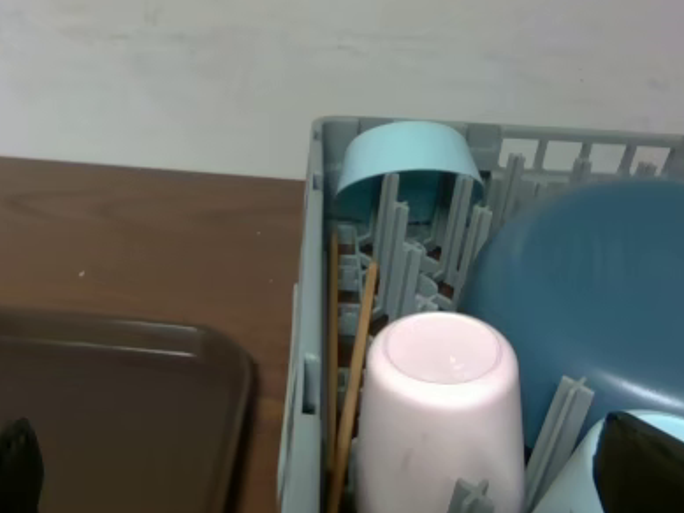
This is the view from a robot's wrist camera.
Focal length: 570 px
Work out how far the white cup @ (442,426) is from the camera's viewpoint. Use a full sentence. The camera is separated from the white cup @ (442,426) by 201 mm.
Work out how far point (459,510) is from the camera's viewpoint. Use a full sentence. The camera is separated from point (459,510) by 206 mm.
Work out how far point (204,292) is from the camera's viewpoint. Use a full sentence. The camera is separated from point (204,292) by 421 mm.
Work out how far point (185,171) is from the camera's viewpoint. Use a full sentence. The camera is separated from point (185,171) by 618 mm.
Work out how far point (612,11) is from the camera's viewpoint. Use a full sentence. The camera is separated from point (612,11) by 526 mm.
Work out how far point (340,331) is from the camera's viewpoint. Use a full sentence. The camera is separated from point (340,331) by 382 mm.
